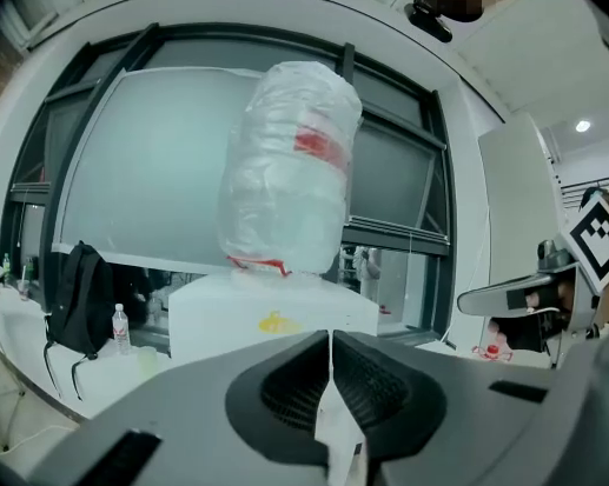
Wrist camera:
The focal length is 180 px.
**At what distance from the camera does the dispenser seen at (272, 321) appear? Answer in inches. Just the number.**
8.4

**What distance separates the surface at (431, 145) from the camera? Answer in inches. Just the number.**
41.2

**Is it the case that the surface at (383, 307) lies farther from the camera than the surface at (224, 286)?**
yes

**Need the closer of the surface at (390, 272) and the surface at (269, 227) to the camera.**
surface at (269, 227)

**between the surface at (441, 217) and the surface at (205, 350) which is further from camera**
surface at (441, 217)

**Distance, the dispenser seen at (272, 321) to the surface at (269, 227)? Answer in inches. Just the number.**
5.0

